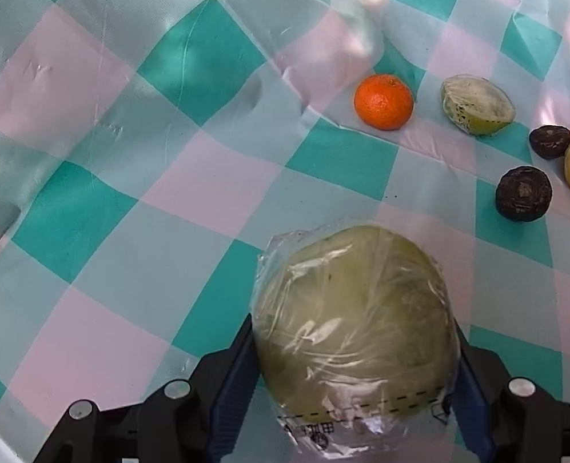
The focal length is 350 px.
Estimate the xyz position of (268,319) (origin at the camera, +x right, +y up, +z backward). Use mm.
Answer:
(-5, -26, -104)

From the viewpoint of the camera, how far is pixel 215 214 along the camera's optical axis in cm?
16.8

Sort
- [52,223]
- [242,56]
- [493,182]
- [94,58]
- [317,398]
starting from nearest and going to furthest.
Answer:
[317,398] < [94,58] < [52,223] < [242,56] < [493,182]

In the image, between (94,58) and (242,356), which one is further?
(94,58)

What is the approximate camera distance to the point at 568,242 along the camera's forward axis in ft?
0.583

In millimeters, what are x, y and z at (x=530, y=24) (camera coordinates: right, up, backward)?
(224, 204, -233)

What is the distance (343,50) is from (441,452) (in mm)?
225

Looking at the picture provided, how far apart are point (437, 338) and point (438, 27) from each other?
29.1 cm

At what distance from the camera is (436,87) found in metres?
0.263

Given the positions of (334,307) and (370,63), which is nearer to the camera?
(334,307)

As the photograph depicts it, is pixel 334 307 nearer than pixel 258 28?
Yes

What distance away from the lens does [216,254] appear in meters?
0.153

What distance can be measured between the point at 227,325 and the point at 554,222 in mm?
216

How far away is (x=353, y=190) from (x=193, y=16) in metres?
0.125

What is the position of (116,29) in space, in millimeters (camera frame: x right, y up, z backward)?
(-79, 87, -125)

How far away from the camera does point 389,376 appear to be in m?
0.082

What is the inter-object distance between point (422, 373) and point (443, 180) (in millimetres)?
152

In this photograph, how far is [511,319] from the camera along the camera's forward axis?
0.457 ft

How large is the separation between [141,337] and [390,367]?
0.308ft

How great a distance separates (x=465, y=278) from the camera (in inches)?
6.06

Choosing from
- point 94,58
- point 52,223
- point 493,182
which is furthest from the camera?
point 493,182

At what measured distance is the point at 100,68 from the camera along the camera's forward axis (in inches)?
5.13

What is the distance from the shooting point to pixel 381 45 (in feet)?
0.747
